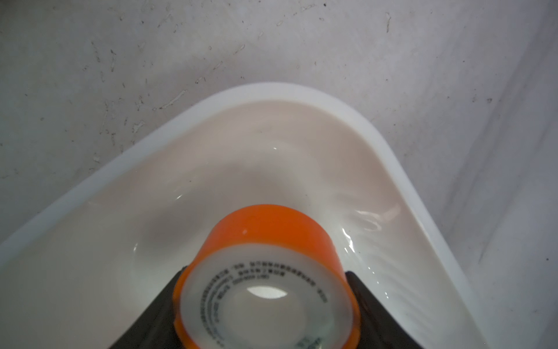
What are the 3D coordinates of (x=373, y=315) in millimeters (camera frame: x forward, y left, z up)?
(63, -32, -43)

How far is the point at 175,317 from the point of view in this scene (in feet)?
0.21

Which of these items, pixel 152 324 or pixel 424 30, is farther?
pixel 424 30

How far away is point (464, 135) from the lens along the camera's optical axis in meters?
0.14

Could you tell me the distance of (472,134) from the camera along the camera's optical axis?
0.14m

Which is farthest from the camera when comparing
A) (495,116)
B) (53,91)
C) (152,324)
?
(495,116)

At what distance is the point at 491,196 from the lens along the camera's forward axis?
0.471ft

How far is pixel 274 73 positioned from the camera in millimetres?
128

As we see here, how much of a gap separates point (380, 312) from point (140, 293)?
14.6 cm

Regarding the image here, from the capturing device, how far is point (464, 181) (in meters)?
0.14

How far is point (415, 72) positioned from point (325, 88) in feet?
0.21

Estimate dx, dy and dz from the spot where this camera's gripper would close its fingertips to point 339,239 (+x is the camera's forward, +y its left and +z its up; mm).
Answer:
(39, -44, 7)

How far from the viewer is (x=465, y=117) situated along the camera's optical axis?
139mm

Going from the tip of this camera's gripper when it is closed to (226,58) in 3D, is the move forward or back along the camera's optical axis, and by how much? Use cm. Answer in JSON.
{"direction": "forward", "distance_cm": 3.0}

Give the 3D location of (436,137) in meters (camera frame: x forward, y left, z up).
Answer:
(0.138, -0.114, 0.023)

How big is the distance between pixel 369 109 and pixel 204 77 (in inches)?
4.39

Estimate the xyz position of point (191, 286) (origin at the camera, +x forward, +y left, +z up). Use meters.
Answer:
(0.067, 0.028, -0.036)

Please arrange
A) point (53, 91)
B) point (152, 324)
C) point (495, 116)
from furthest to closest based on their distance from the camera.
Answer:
point (495, 116) > point (53, 91) > point (152, 324)

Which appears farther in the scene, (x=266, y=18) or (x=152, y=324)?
(x=266, y=18)

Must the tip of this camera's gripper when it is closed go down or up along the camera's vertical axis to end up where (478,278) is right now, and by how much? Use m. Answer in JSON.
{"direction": "down", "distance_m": 0.024}

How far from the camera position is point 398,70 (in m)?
0.13

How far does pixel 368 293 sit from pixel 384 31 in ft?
0.49

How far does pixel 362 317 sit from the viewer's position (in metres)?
0.07

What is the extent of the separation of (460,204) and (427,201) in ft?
0.09

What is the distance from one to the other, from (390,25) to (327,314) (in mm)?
164

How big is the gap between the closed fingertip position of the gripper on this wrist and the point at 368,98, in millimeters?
122
